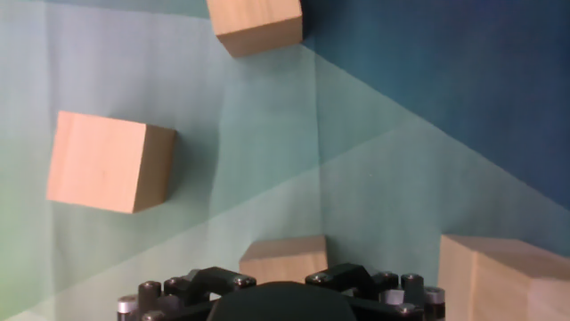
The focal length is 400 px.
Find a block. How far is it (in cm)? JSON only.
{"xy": [111, 154], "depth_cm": 26.4}
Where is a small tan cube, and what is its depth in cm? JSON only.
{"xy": [280, 259], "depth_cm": 26.2}
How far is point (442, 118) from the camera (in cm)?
31.4
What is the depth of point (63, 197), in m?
0.264
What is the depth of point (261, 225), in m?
0.319
